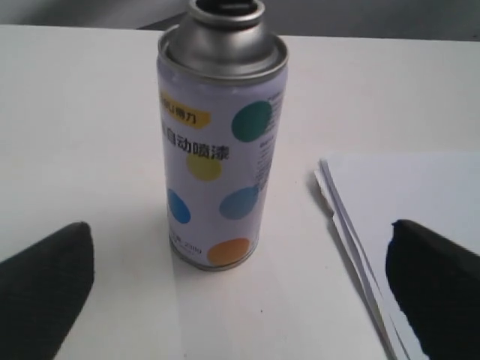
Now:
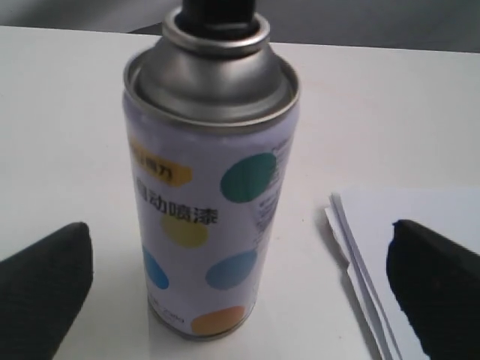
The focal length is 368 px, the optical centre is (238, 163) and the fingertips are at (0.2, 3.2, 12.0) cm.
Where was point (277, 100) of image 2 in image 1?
[271, 62]
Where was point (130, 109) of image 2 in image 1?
[164, 70]
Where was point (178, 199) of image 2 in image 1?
[200, 139]
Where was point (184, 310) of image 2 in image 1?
[201, 241]
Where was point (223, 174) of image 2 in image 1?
[233, 117]
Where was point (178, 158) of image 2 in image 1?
[201, 105]
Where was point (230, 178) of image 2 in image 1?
[238, 120]
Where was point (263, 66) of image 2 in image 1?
[260, 35]
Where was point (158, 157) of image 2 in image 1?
[186, 106]
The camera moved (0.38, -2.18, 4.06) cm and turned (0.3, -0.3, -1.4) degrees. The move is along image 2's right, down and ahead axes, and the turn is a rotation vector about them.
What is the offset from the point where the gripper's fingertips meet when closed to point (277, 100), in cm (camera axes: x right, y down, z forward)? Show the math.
Match in image 1: (271, 62)
Lens distortion: small
Without the rotation = (271, 62) rotated by (-0.3, 0.3, 1.4) degrees = (275, 65)
Shift in y = 65 - 100 = -35 px
Pixels from centre = 65 - 163 = -98 px
Depth = (focal length * move down - pixels from centre * move ahead) / shift = (368 * (-2.18) - (-98) * 4.06) / (-35) = (-802.24 - (-397.88)) / (-35) = -404.36 / (-35) = 11.6 cm
Right of the camera = (x - centre x) * depth / focal length = (277 - 238) * 11.6 / 368 = 1.2 cm
Down from the camera = (y - centre y) * depth / focal length = (100 - 163) * 11.6 / 368 = -2.0 cm
Offset = (right, down, depth) - fingertips = (1.2, -2.0, 11.6) - (0.2, 3.2, 12.0) = (1.0, -5.2, -0.4) cm
Between the fingers? no
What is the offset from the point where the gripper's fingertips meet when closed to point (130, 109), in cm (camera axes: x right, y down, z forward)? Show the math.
Match in image 1: (164, 70)
Lens distortion: small
Without the rotation = (164, 70) rotated by (-0.3, 0.3, 1.4) degrees = (168, 70)
Shift in y = 70 - 109 = -39 px
Pixels from centre = 70 - 163 = -93 px
Depth = (focal length * move down - pixels from centre * move ahead) / shift = (368 * (-2.18) - (-93) * 4.06) / (-39) = (-802.24 - (-377.58)) / (-39) = -424.66 / (-39) = 10.9 cm
Right of the camera = (x - centre x) * depth / focal length = (130 - 238) * 10.9 / 368 = -3.2 cm
Down from the camera = (y - centre y) * depth / focal length = (109 - 163) * 10.9 / 368 = -1.6 cm
Offset = (right, down, depth) - fingertips = (-3.2, -1.6, 10.9) - (0.2, 3.2, 12.0) = (-3.4, -4.8, -1.1) cm
Between the fingers? no
